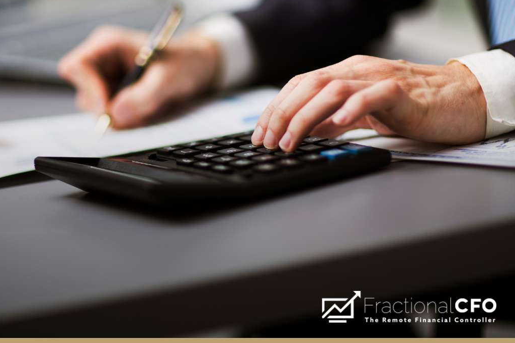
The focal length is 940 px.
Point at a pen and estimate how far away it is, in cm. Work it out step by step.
Position in the image: (147, 54)
Endpoints: (96, 132), (180, 3)
Span in pixels = sqrt((180 - 96)^2 + (132 - 3)^2) = 154 px
True span: about 12.5 cm
Distance = focal length * true span / span in pixels = 940 * 12.5 / 154 = 76.3 cm
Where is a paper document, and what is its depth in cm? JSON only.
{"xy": [84, 141], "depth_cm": 66.3}
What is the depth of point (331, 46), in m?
0.92
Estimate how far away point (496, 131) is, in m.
0.59
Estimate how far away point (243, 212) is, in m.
0.51
